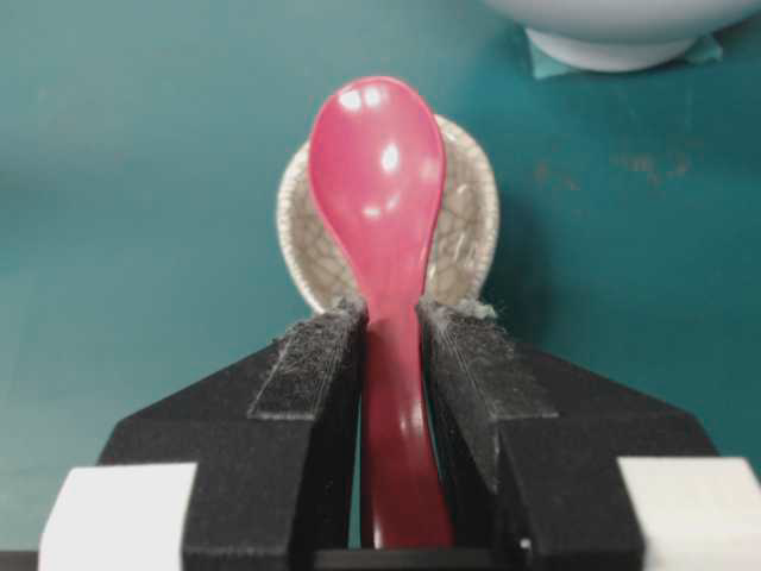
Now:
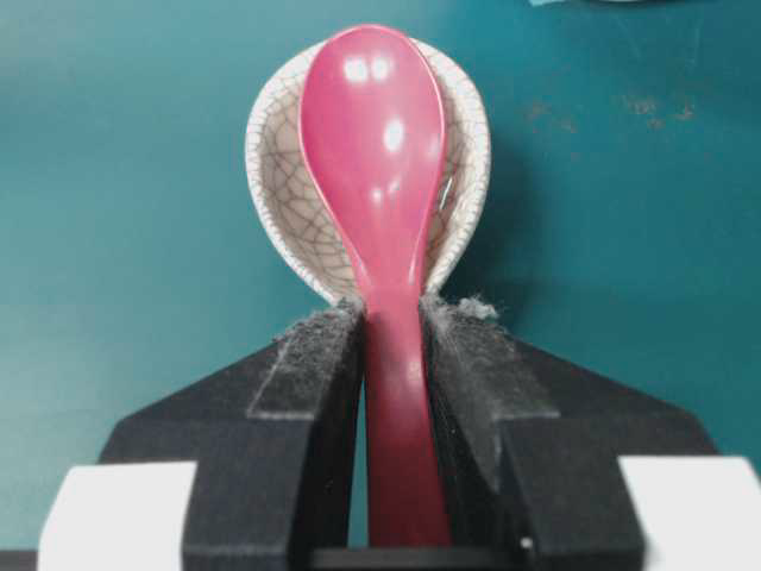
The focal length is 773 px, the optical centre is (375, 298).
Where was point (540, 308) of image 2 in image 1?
[551, 350]
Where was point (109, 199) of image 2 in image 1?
[154, 264]
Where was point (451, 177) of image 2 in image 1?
[463, 233]
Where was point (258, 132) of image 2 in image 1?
[289, 198]
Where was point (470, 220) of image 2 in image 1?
[481, 269]
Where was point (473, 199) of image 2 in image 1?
[484, 250]
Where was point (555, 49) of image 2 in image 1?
[558, 117]
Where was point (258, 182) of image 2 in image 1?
[289, 242]
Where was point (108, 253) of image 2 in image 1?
[153, 313]
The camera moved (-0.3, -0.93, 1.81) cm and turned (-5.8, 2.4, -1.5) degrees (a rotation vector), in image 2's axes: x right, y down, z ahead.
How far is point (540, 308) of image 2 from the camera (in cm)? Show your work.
Same point in image 1: (551, 350)
Lens distortion: small
Without the rotation = (551, 350) rotated by (5.8, -2.4, 1.5) degrees = (517, 276)
Shift in y = 276 - 308 = -32 px
Pixels from centre = 276 - 298 = -22 px
Depth = (focal length · move down - pixels from centre · move ahead) / shift = (773 · (-0.93) - (-22) · 1.81) / (-32) = (-718.89 - (-39.82)) / (-32) = -679.07 / (-32) = 21.2 cm
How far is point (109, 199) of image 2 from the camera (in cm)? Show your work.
Same point in image 1: (154, 264)
Lens distortion: small
Without the rotation = (154, 264) rotated by (5.8, -2.4, 1.5) degrees = (118, 178)
Shift in y = 178 - 199 = -21 px
Pixels from centre = 178 - 298 = -120 px
Depth = (focal length · move down - pixels from centre · move ahead) / shift = (773 · (-0.93) - (-120) · 1.81) / (-21) = (-718.89 - (-217.2)) / (-21) = -501.69 / (-21) = 23.9 cm
